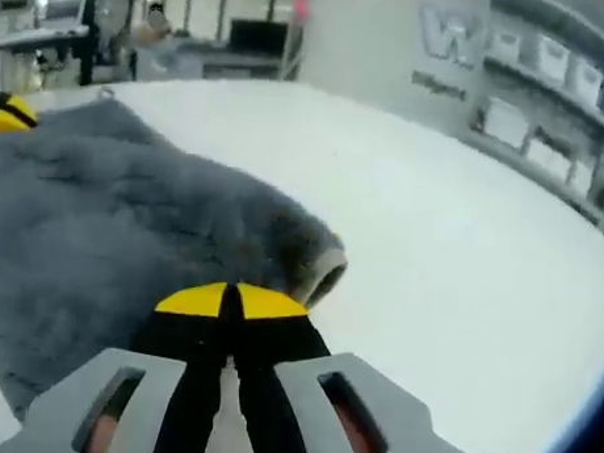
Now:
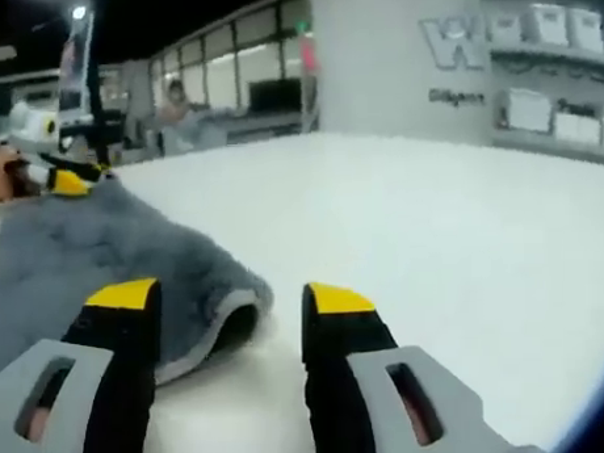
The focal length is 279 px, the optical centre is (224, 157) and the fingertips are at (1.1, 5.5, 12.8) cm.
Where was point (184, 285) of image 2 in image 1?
[258, 239]
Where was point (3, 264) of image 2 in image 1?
out of view
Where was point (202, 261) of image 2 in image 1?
[276, 209]
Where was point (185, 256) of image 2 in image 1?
[253, 206]
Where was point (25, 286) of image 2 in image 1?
[39, 236]
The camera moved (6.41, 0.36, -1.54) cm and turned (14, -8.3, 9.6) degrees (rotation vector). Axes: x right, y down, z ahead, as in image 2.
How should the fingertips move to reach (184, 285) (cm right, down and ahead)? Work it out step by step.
Match in image 1: (258, 239)
Lens distortion: small
Corrected for the turn = (258, 239) rotated by (-14, 8.3, -9.6) degrees = (328, 313)
Disparity in x = 328 − 184 = 144 px
Pixels from centre = 328 − 224 = 104 px
Depth = (focal length × move right − pixels from centre × move ahead) ÷ disparity = (279 × 6.41 − 104 × (-1.54)) ÷ 144 = (1788.39 − (-160.16)) ÷ 144 = 1948.55 ÷ 144 = 13.5 cm
Right of the camera ≈ -2.1 cm
Down from the camera ≈ 6.7 cm
From the fingertips = (right, down, depth) − fingertips = (-2.1, 6.7, 13.5) − (1.1, 5.5, 12.8) = (-3.2, 1.2, 0.7) cm
Would closing now pinch that exact spot? maybe
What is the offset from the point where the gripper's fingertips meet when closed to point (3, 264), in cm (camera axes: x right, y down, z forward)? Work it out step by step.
Match in image 1: out of view, so can't triangulate
Depth by eye ≈ 16.4 cm
Right of the camera ≈ -18.4 cm
Down from the camera ≈ 8.9 cm
From the fingertips = (right, down, depth) − fingertips = (-18.4, 8.9, 16.4) − (1.1, 5.5, 12.8) = (-19.5, 3.4, 3.6) cm
Would closing now pinch that exact spot? no
